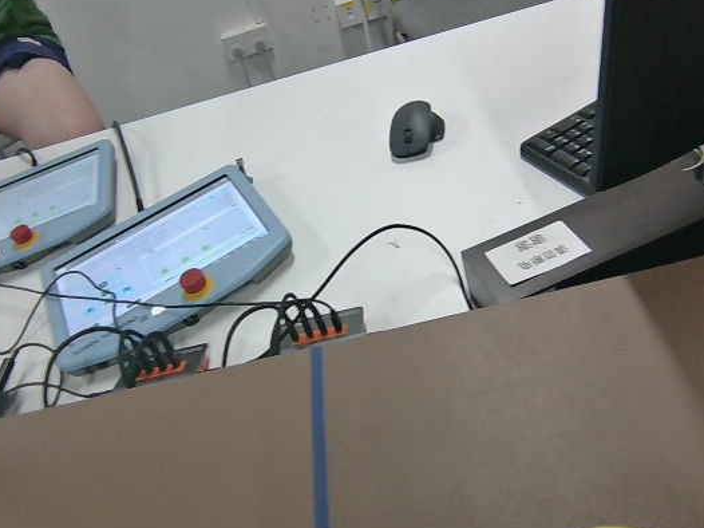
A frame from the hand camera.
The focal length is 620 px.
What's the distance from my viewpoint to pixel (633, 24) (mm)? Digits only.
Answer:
393
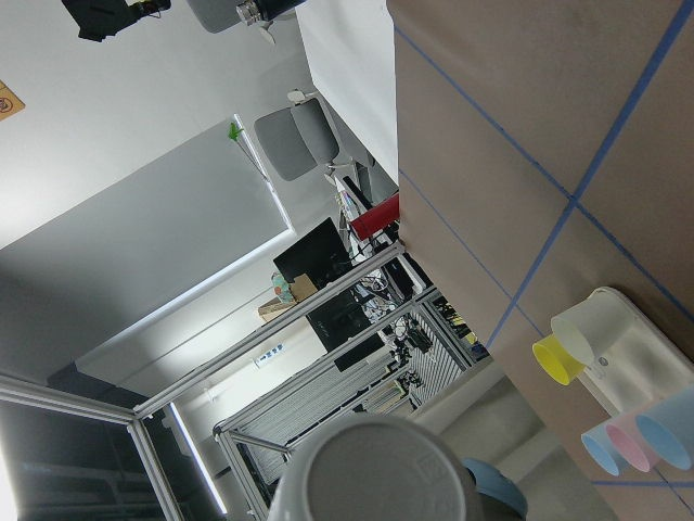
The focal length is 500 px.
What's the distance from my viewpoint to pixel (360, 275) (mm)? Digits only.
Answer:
1490
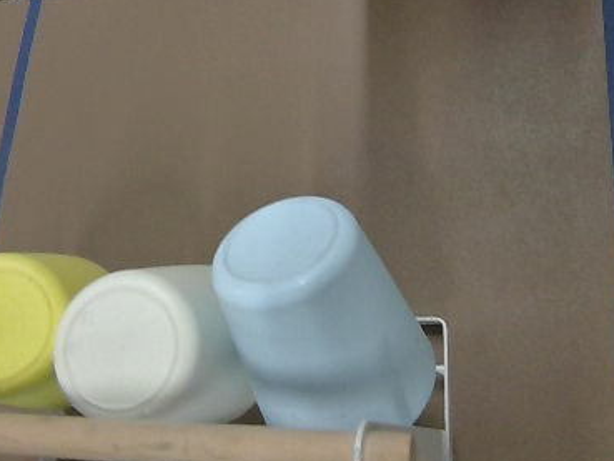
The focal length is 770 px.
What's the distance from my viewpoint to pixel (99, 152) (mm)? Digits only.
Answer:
511
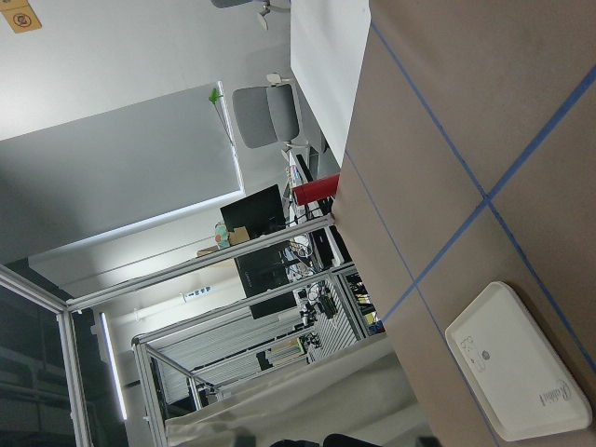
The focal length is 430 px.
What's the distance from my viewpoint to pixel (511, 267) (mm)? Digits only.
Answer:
626
